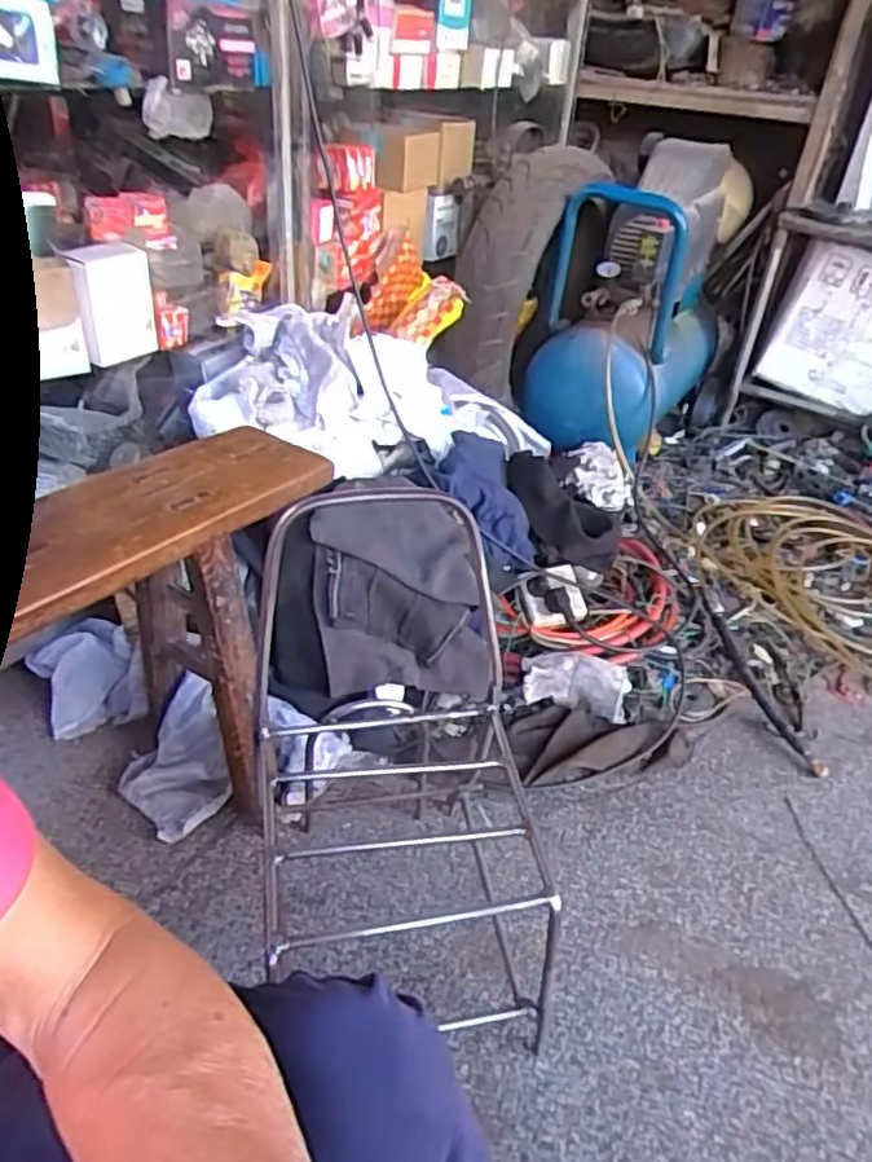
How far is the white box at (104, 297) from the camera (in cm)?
95.9
